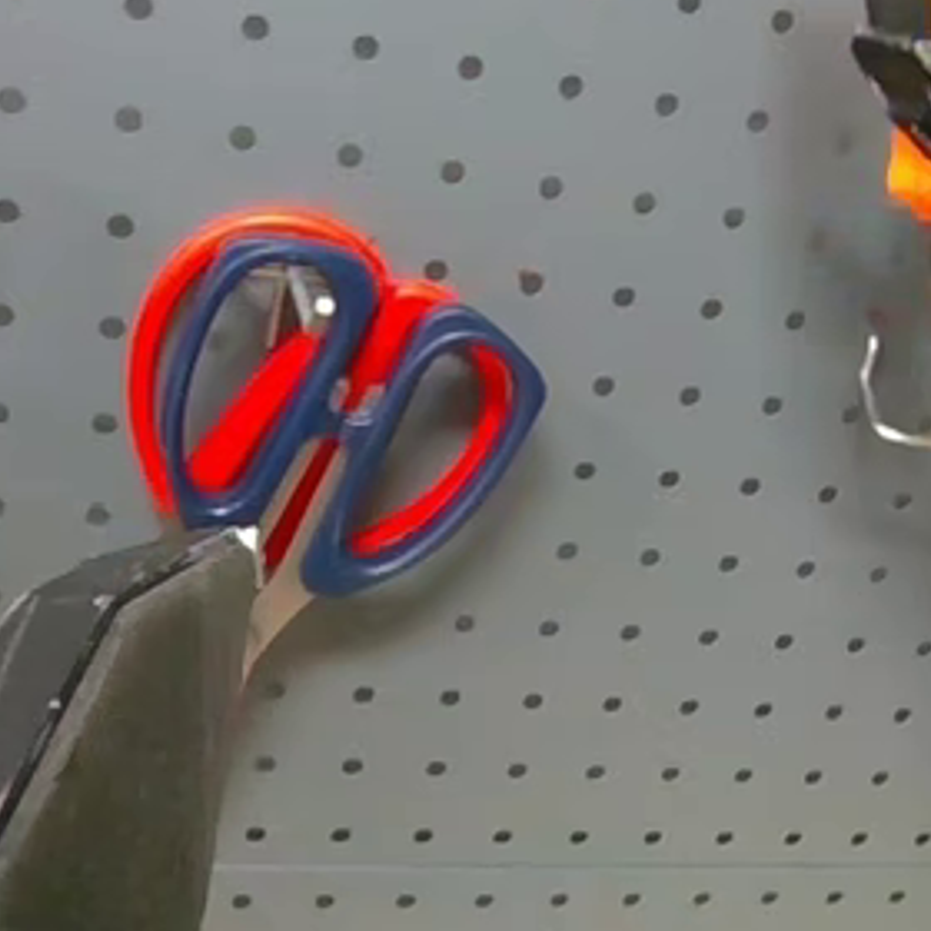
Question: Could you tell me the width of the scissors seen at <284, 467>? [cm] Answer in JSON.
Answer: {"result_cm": 8.7}

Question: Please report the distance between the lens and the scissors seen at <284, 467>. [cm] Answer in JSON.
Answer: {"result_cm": 31.2}

